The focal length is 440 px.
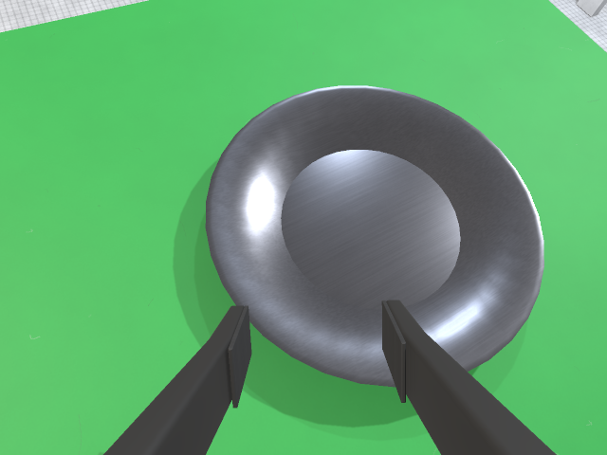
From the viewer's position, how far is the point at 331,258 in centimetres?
21.4

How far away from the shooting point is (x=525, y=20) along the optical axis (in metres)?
0.33

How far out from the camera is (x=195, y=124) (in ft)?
0.82

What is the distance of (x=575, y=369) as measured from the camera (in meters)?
0.20

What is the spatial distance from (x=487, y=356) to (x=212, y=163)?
0.541 feet

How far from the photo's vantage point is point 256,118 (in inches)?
9.22

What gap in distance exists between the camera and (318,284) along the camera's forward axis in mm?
207

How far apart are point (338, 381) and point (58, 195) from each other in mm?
165

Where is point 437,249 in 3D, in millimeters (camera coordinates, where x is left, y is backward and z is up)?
(-68, -222, -11)

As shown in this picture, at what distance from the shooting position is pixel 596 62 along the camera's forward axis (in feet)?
1.02

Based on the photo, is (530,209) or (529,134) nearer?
(530,209)

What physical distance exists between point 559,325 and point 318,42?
22.2 cm

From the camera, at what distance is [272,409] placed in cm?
18.3

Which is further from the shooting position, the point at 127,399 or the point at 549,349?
the point at 549,349

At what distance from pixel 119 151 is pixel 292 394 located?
156mm

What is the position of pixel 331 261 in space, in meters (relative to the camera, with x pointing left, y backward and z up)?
(-0.014, -0.213, -0.016)

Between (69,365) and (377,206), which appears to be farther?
(377,206)
